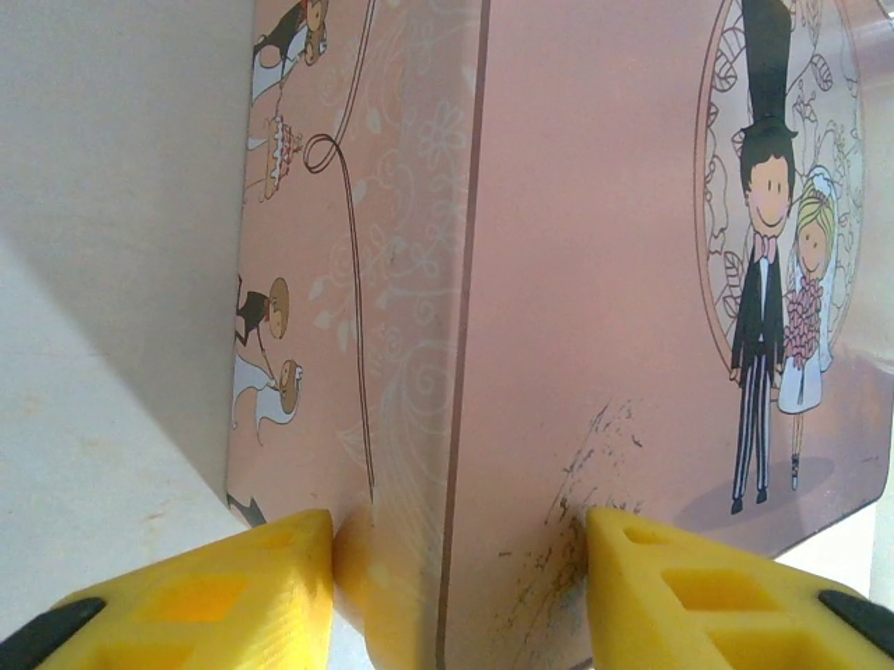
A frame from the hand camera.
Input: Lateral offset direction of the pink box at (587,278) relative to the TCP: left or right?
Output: My answer: right.
